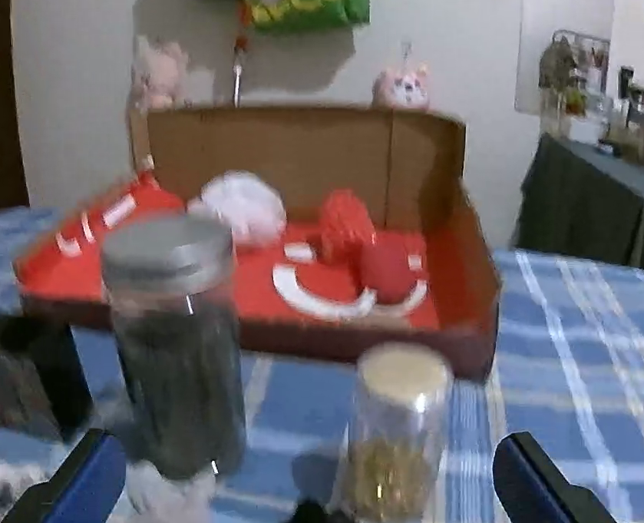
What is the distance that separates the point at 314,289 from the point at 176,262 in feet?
0.79

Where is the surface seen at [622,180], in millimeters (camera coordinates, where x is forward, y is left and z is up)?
(802, -600, 175)

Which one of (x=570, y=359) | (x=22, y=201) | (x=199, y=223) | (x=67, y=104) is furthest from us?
(x=22, y=201)

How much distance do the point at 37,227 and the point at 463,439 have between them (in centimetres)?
57.4

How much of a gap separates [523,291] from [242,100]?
1188 millimetres

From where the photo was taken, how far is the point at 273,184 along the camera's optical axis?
531mm

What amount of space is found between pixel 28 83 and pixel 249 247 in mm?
1585

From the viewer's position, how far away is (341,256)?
1.454 ft

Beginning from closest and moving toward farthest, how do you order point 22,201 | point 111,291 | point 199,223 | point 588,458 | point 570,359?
point 111,291
point 199,223
point 588,458
point 570,359
point 22,201

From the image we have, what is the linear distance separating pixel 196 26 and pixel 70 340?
135.4cm

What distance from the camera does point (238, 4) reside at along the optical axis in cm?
127.1

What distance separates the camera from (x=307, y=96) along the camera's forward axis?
4.484 ft

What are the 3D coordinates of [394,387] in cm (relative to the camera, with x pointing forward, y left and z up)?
(17.9, -2.8, -4.9)

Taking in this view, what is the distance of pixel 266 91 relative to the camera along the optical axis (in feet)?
4.51

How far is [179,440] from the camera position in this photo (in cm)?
20.1

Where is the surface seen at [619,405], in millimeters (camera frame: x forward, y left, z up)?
(270, -207, -94)

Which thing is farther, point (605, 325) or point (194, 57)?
point (194, 57)

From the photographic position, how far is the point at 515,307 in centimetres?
38.8

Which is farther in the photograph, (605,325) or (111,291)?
(605,325)

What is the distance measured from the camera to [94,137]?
59.81 inches

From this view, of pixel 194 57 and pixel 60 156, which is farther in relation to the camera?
pixel 60 156

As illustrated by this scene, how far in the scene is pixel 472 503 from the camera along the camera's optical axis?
0.682 feet

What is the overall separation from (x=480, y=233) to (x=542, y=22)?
1187 mm
